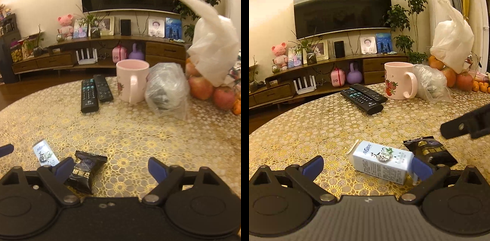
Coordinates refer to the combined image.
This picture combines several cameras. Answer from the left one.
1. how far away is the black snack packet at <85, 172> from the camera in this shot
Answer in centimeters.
About 18.0 cm from the camera.
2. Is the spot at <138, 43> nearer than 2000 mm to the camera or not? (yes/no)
Yes
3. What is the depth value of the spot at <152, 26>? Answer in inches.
About 53.0 in from the camera.
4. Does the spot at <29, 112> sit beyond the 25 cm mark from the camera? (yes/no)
Yes
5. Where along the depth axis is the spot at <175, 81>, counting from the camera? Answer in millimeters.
The depth is 291 mm.
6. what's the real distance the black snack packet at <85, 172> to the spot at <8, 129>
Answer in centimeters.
approx 28.8 cm
